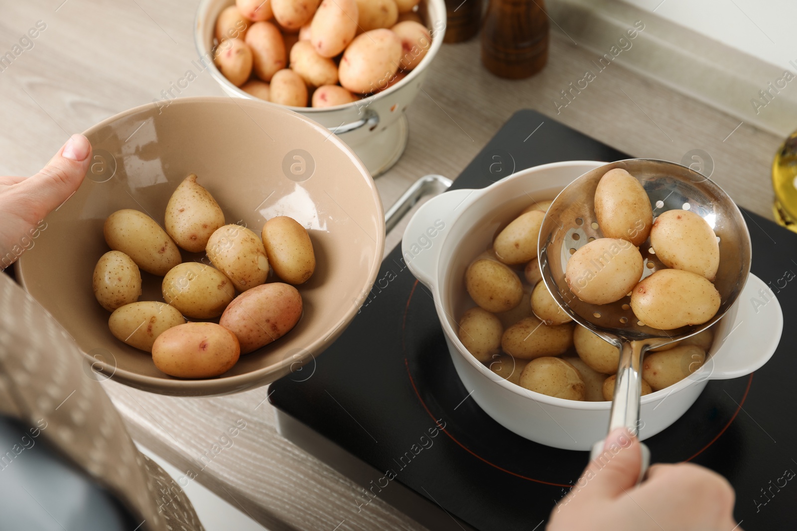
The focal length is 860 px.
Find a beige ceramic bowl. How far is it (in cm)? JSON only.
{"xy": [246, 193], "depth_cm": 67.3}
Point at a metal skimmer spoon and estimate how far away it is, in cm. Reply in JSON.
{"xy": [620, 316], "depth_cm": 57.7}
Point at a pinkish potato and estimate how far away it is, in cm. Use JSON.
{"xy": [196, 350], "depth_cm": 53.9}
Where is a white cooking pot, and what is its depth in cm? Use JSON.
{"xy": [529, 409], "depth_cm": 55.8}
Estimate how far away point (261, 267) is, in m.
0.622
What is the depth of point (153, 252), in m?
0.626
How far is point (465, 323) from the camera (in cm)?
63.6
